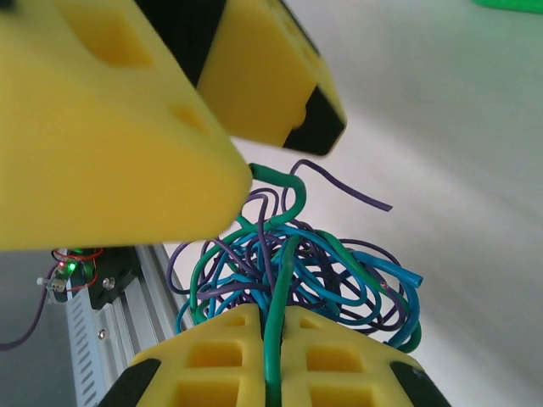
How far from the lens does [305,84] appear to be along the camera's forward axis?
0.340 feet

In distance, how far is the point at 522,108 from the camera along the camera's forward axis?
0.676 feet

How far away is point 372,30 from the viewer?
0.305 m

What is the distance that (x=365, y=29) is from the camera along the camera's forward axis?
31.1cm

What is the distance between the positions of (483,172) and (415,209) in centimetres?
4.5

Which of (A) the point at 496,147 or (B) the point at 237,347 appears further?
(A) the point at 496,147

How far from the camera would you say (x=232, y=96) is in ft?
0.370

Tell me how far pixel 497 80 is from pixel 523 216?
0.326ft

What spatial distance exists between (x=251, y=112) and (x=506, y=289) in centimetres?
16.3

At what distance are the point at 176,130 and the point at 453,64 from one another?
0.874ft

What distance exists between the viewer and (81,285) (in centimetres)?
38.0

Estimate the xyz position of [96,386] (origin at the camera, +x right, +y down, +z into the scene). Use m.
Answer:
(-0.164, 0.173, 0.313)

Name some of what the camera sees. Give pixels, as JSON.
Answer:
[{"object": "cables", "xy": [322, 266]}]

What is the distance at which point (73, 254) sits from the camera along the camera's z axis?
391 millimetres

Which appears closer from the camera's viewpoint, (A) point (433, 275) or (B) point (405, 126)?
(A) point (433, 275)

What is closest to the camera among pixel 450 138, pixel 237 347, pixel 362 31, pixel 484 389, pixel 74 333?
pixel 237 347

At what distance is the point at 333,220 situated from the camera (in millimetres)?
248

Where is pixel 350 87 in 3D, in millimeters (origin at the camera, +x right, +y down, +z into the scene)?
(71, -102, 291)
